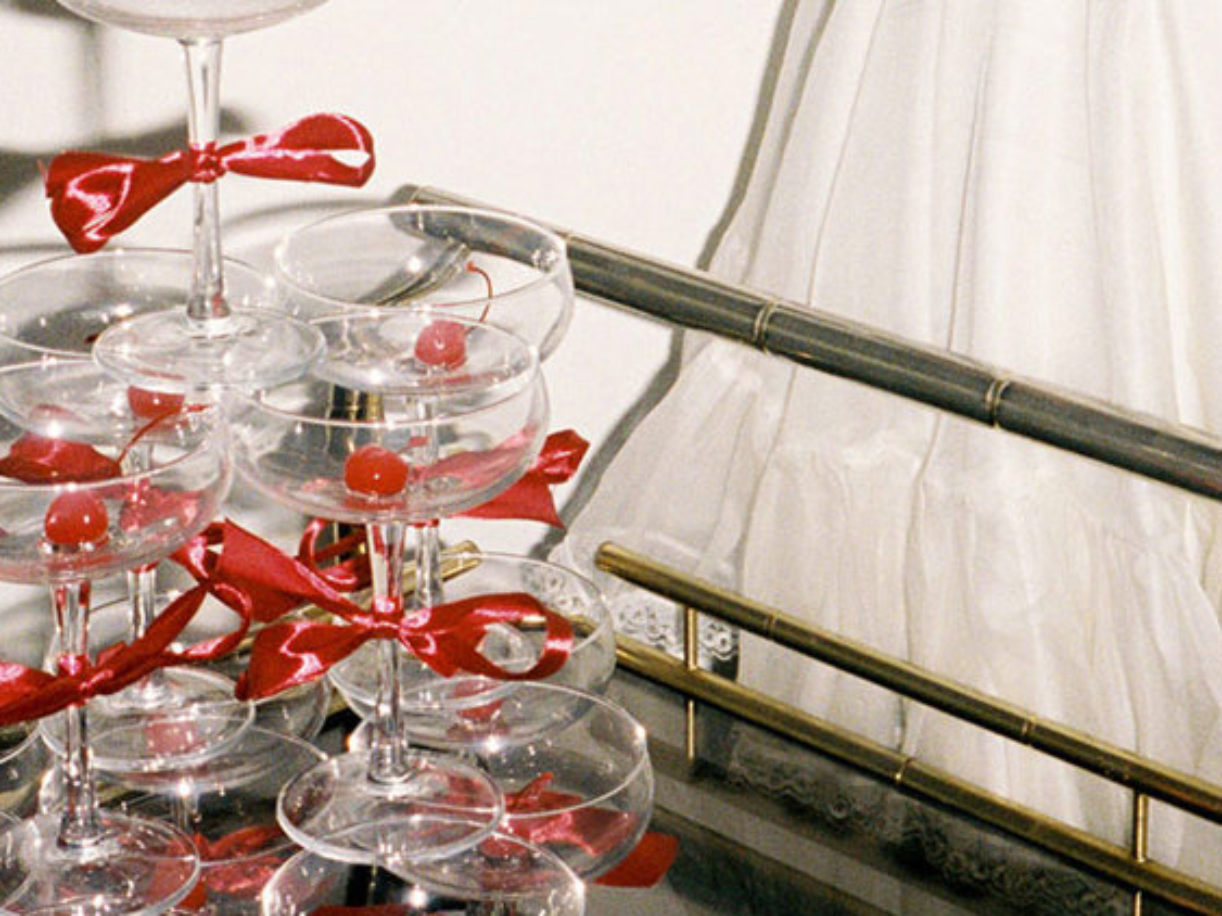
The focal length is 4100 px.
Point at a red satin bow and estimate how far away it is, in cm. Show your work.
Pixel: (350, 621)
Endpoints: (189, 569), (567, 656)
Size in the image = √((567 − 189)² + (656 − 569)²) = 388 px
Physical size ≈ 11.6 cm
Distance = focal length × physical size ÷ size in the image = 4100 × 11.6 ÷ 388 = 122.6 cm
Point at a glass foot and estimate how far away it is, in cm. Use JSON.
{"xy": [81, 873], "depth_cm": 118.1}
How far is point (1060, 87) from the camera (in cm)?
162.9
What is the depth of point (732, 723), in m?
1.494
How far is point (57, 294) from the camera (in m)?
1.286
